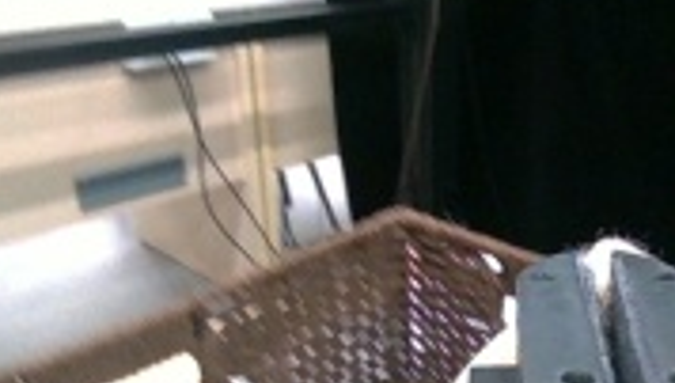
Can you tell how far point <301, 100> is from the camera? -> It's 186.9 cm away.
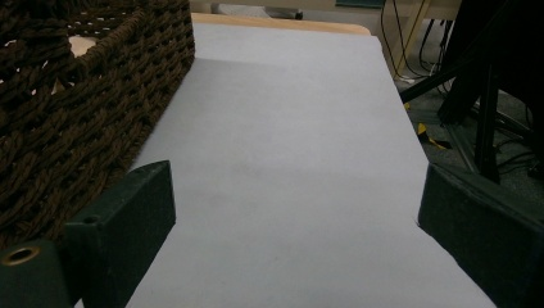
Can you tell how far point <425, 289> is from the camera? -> It's 14.4 cm away.
